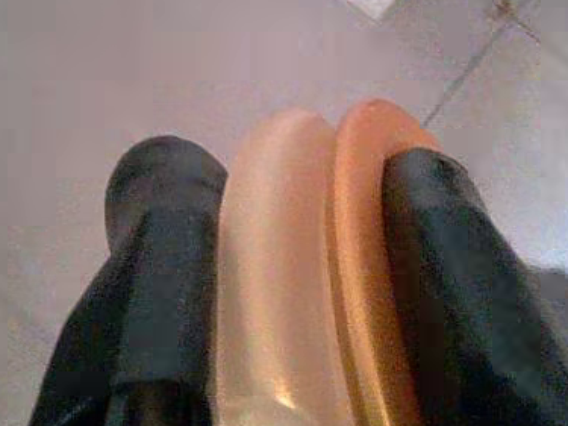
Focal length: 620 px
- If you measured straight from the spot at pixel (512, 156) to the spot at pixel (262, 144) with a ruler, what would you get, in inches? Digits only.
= 24.1
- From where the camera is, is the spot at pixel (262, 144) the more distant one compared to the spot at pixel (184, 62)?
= no
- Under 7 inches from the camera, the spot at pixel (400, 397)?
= yes
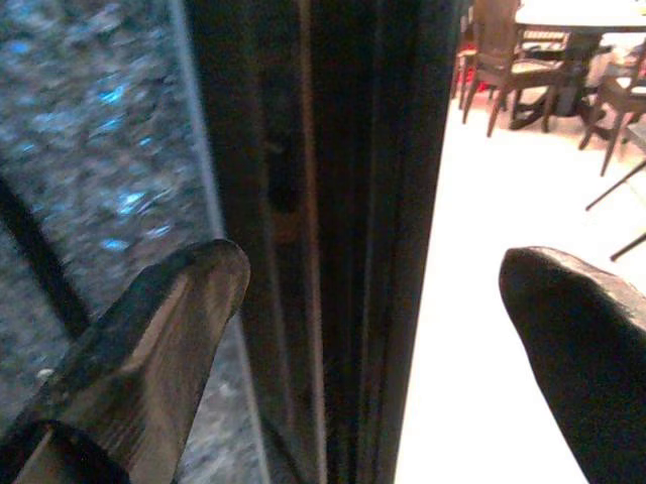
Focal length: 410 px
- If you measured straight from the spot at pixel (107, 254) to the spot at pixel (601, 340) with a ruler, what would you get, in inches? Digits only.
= 4.9
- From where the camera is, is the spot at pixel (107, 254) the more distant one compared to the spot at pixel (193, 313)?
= yes
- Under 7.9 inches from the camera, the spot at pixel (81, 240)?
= yes
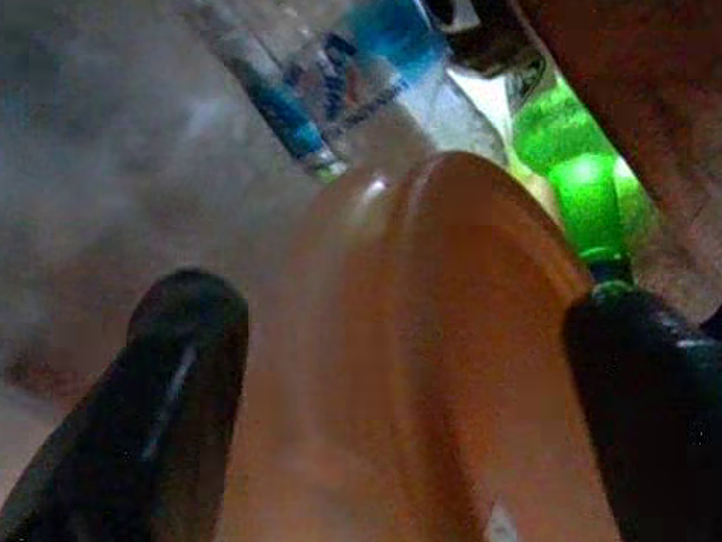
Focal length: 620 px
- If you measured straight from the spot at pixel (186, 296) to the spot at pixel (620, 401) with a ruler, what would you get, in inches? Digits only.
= 2.4
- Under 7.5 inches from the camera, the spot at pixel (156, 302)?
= yes
